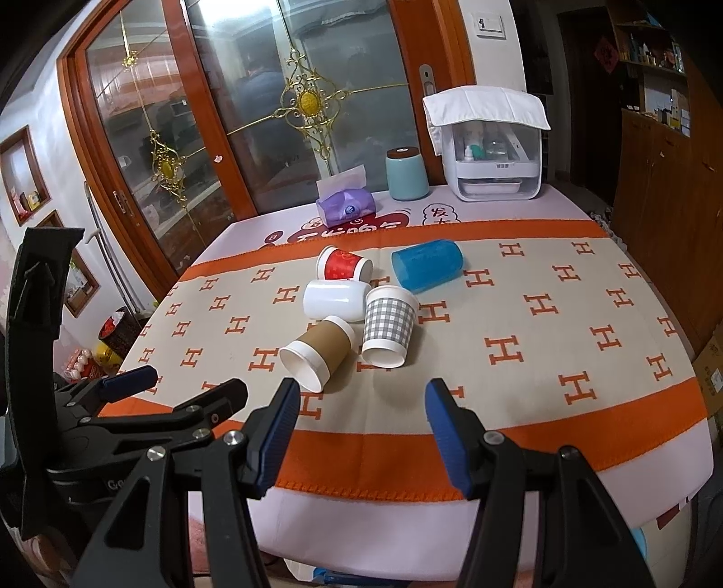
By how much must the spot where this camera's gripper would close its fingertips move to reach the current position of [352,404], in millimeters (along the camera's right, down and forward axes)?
(-13, 77, 196)

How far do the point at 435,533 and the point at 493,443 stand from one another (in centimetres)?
21.3

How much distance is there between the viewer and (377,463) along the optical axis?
265mm

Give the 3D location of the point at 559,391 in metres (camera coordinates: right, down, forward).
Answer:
(0.239, 0.097, 0.263)

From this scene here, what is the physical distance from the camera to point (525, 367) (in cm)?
30.0

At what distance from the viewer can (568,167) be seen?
2.19 meters

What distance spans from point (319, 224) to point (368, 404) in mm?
544

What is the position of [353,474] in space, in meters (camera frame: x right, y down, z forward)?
(-0.009, 0.175, 0.261)

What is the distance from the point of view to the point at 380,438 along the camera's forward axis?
0.29 meters

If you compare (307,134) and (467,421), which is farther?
(307,134)

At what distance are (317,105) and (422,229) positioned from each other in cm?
51.5

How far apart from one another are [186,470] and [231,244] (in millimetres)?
842

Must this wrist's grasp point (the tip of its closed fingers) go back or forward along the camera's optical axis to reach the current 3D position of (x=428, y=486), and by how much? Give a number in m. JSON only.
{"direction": "forward", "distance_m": 0.105}

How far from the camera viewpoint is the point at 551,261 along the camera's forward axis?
1.382ft

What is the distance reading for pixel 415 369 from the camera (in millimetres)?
342

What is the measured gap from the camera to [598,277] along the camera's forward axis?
364 mm

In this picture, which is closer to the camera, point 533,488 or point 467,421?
point 533,488

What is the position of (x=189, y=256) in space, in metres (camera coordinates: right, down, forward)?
(-1.112, -0.352, 1.500)

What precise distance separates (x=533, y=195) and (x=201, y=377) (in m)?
0.87

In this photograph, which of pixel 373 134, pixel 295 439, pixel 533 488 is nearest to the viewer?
pixel 533 488

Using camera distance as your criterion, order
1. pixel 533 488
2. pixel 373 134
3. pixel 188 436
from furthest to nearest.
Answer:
pixel 373 134 > pixel 188 436 > pixel 533 488

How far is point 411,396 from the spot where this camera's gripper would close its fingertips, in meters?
0.21

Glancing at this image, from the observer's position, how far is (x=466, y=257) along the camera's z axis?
1.573ft

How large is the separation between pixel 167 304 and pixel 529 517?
85.5cm

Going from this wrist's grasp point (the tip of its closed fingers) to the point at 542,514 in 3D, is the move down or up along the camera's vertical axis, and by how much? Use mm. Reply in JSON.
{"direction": "down", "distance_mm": 27}

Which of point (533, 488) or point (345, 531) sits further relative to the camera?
point (345, 531)

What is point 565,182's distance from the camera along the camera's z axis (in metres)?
2.32
